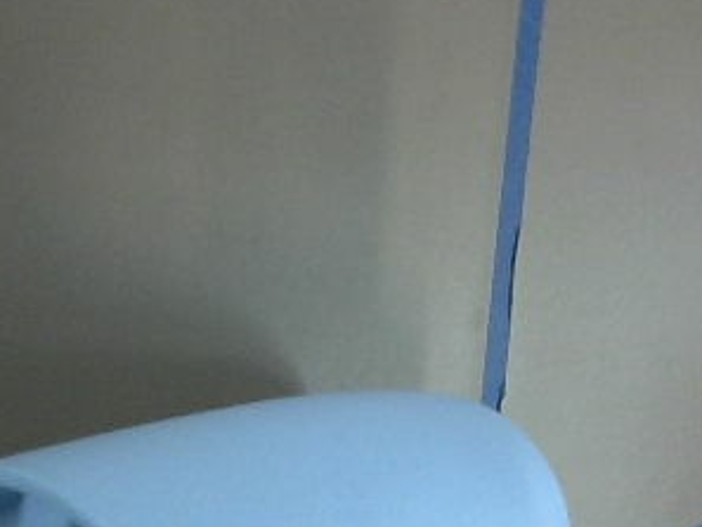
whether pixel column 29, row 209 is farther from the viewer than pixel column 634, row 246 no
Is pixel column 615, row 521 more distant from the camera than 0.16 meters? yes
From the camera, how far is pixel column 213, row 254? 0.210 meters or so.
